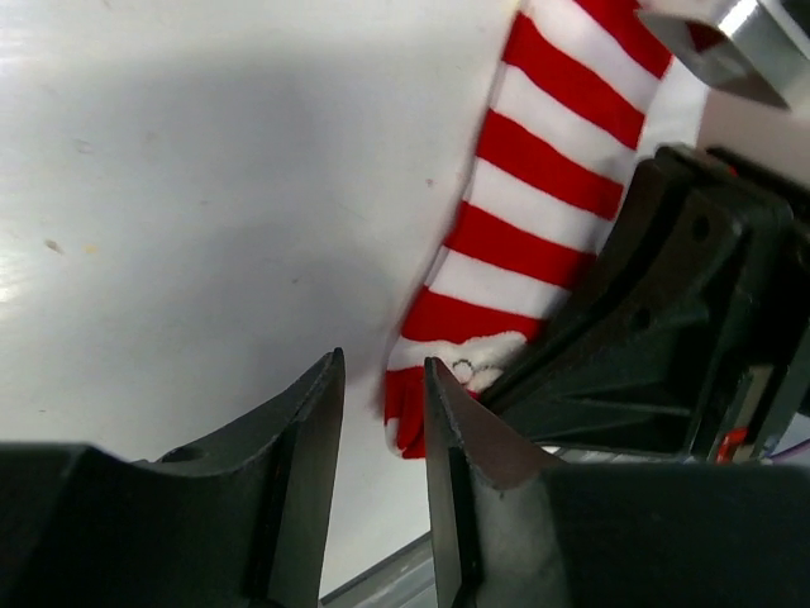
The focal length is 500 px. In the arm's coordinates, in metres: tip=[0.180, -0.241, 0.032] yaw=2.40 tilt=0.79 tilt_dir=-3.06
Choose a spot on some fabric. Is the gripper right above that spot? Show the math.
Fabric: pixel (580, 72)
Where the gripper would land: (343, 338)
Gap right in the image ≈ 0.097 m
Gap up in the image ≈ 0.088 m
Image right, in the arm's axes = (cos(yaw), sin(yaw)) = (cos(2.40), sin(2.40)) = (-0.737, 0.675)
Image up, in the arm's axes = (-sin(yaw), cos(yaw)) = (-0.675, -0.737)
Move = gap right × image right + gap up × image up = 0.097 × (-0.737, 0.675) + 0.088 × (-0.675, -0.737) = (-0.131, 0.001) m
Target = tip + move = (0.180, -0.241) + (-0.131, 0.001) = (0.049, -0.240) m
Length of the move = √((-0.131)² + 0.001²) = 0.131 m
Lined up (within 0.02 m)? 0.131 ≥ 0.02, so no
